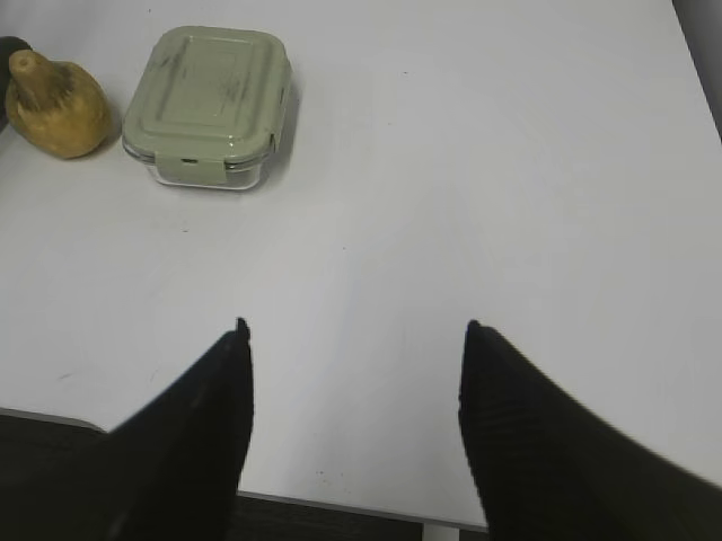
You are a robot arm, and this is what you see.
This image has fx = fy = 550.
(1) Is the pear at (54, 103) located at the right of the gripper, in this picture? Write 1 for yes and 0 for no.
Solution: 0
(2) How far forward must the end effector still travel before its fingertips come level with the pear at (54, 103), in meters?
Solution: 0.298
